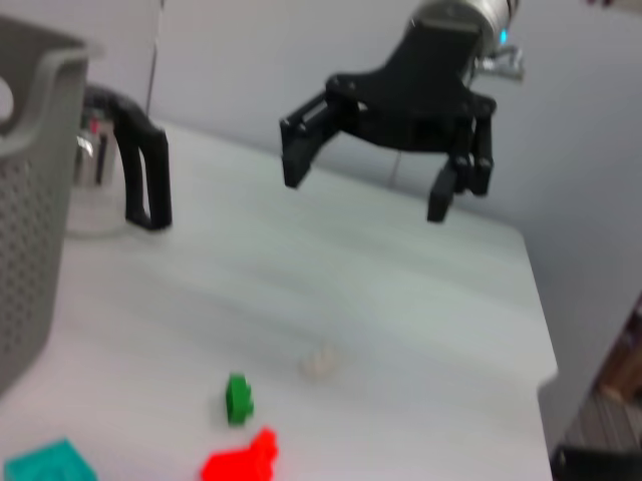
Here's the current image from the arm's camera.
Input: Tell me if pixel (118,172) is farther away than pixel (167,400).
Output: Yes
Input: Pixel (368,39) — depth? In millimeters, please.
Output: 848 mm
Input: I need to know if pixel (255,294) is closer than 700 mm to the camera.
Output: Yes
